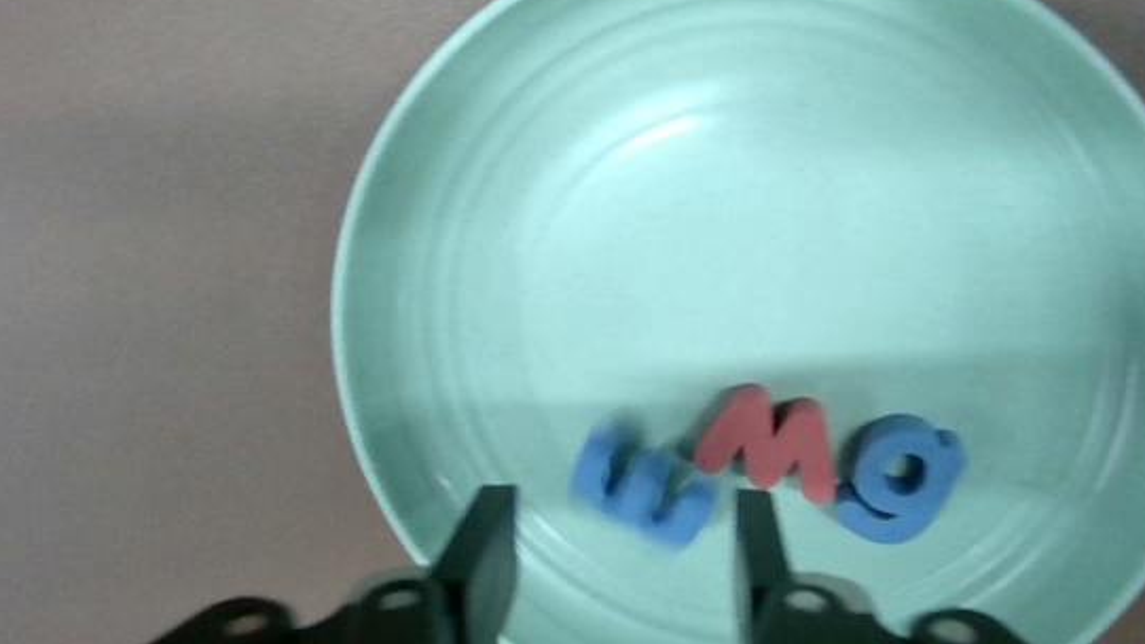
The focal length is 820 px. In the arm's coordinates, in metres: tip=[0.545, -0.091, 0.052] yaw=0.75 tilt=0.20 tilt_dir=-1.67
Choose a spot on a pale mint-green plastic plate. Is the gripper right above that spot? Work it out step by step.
Pale mint-green plastic plate: pixel (775, 263)
Going straight down, the gripper lands at: (667, 439)
Error right in the image ≈ 0.029 m
Error up in the image ≈ 0.048 m
Image right, in the arm's axes = (cos(yaw), sin(yaw)) = (cos(0.75), sin(0.75)) = (0.732, 0.682)
Image up, in the arm's axes = (-sin(yaw), cos(yaw)) = (-0.682, 0.732)
Move = error right × image right + error up × image up = 0.029 × (0.732, 0.682) + 0.048 × (-0.682, 0.732) = (-0.012, 0.055) m
Target = tip + move = (0.545, -0.091) + (-0.012, 0.055) = (0.533, -0.036) m
Length of the move = √((-0.012)² + 0.055²) = 0.056 m
Lined up (within 0.02 m)? 0.056 ≥ 0.02, so no
